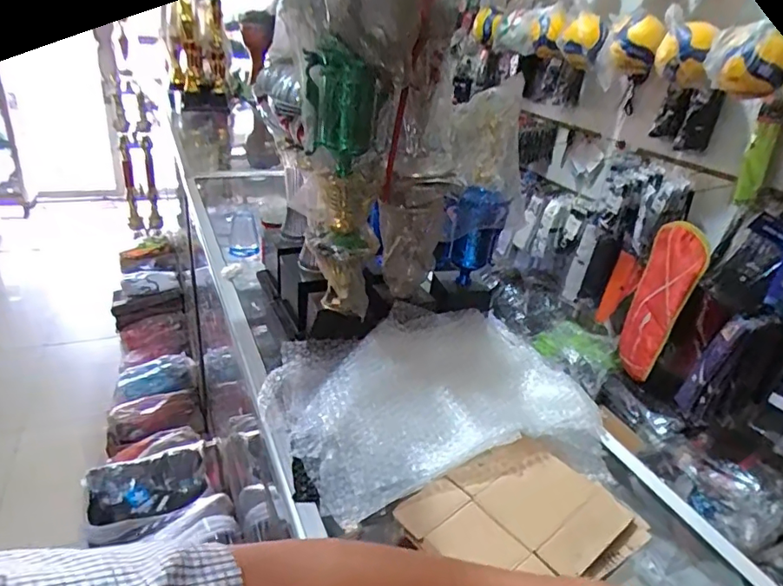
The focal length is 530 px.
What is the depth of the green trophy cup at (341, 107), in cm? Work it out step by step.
Endpoints: (340, 41), (340, 176)
Real size ≈ 16.6 cm
Size in the image = 176 − 41 = 135 px
Distance from the camera = focal length × real size / size in the image = 530 × 16.6 / 135 = 65.2 cm
